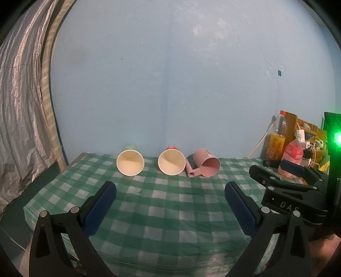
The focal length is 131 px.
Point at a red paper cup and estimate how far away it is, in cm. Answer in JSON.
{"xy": [171, 161], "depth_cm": 44.0}
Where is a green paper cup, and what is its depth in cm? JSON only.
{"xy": [130, 162], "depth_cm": 42.5}
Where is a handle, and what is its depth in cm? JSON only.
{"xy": [192, 172], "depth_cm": 41.6}
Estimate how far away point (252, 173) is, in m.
0.15
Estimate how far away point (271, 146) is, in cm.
50.4
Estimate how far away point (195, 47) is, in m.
0.39
